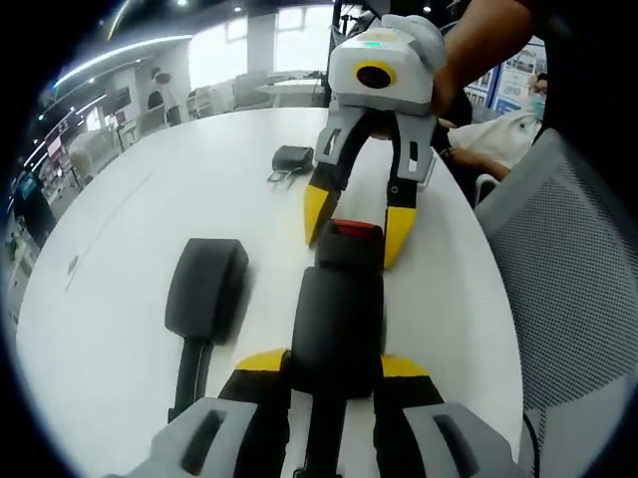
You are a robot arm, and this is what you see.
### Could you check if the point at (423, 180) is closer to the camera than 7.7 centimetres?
No

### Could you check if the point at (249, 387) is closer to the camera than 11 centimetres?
Yes

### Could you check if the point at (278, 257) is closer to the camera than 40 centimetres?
Yes

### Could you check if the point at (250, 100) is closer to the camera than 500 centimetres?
Yes

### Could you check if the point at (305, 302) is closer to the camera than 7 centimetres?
No

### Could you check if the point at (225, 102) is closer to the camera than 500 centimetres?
Yes

